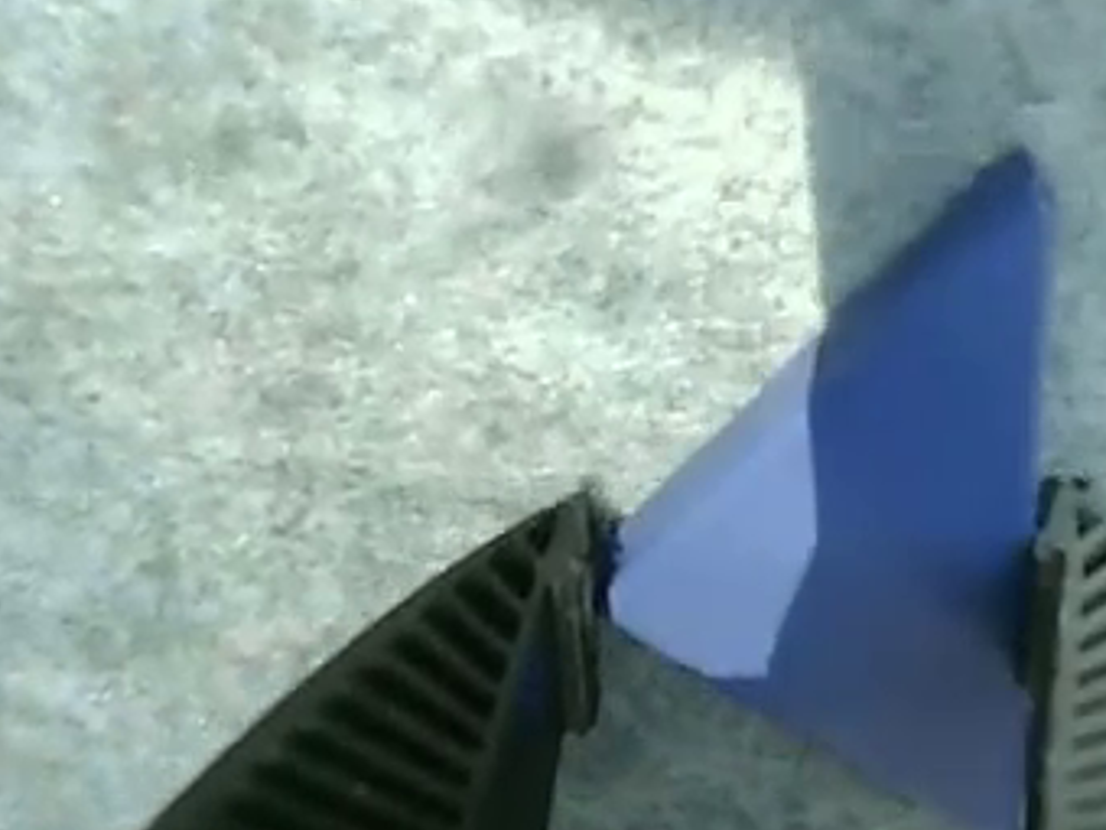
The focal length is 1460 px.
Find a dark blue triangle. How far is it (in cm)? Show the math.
Pixel: (873, 509)
Edge pixels: (668, 479), (1035, 501)
Apparent size = √((1035 - 668)² + (501 - 479)²) = 368 px
Actual size ≈ 2.8 cm
Distance = focal length · actual size / apparent size = 1460 · 2.8 / 368 = 11.1 cm
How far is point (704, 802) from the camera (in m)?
0.14
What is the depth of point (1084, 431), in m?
0.11
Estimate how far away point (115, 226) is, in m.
0.11
